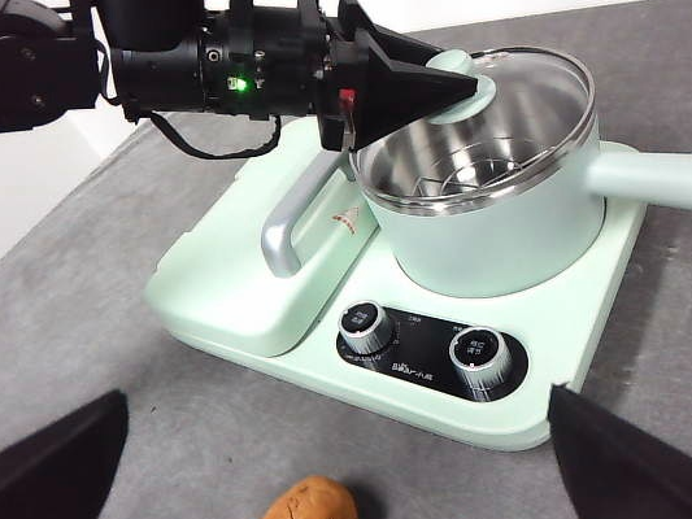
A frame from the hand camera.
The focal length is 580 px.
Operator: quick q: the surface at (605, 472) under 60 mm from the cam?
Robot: no
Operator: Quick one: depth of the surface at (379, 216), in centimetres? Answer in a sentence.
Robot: The surface at (379, 216) sits 39.6 cm from the camera.
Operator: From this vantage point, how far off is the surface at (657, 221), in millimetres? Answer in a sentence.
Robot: The surface at (657, 221) appears at a camera distance of 449 mm.
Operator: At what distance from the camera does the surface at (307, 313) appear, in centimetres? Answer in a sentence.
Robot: The surface at (307, 313) appears at a camera distance of 42.6 cm.
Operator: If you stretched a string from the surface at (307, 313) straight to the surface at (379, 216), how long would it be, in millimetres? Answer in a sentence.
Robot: In the real scene, the surface at (307, 313) and the surface at (379, 216) are separated by 91 mm, point to point.
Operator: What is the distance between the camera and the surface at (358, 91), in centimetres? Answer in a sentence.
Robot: The camera sees the surface at (358, 91) at a depth of 33.1 cm.
